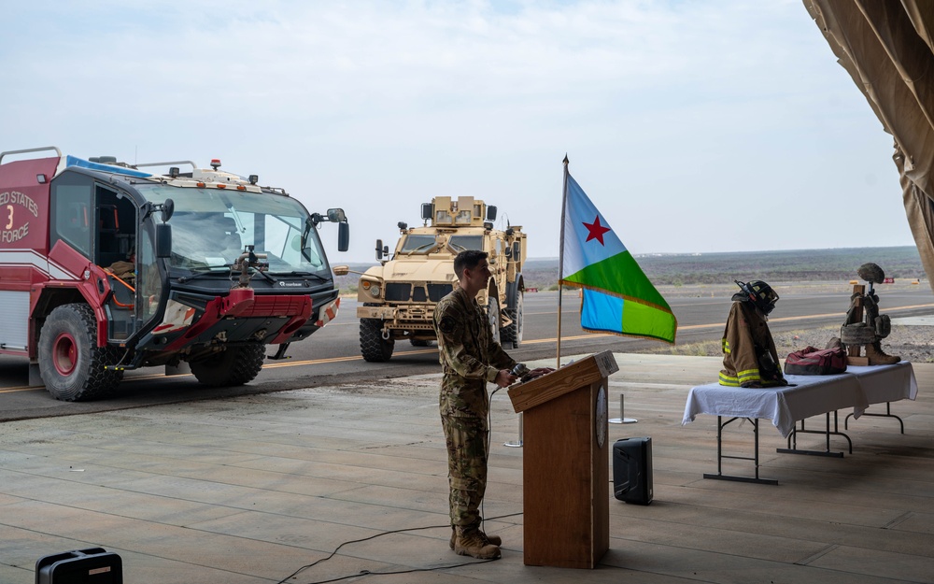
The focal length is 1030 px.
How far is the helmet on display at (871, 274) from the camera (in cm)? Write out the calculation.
Endpoints: (857, 273), (884, 273)
Actual size ≈ 27.2 cm
Size in pixels = 884 − 857 = 27 px
Distance from the camera = focal length × actual size / size in pixels = 1030 × 27.2 / 27 = 1037.6 cm
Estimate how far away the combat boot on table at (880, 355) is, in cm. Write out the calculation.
Endpoints: (866, 356), (899, 356)
Actual size ≈ 32.3 cm
Size in pixels = 899 − 866 = 33 px
Distance from the camera = focal length × actual size / size in pixels = 1030 × 32.3 / 33 = 1008.2 cm
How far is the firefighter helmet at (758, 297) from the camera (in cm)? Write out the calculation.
Endpoints: (734, 281), (777, 301)
Actual size ≈ 37.6 cm
Size in pixels = √((777 − 734)² + (301 − 281)²) = 47 px
Distance from the camera = focal length × actual size / size in pixels = 1030 × 37.6 / 47 = 824.0 cm
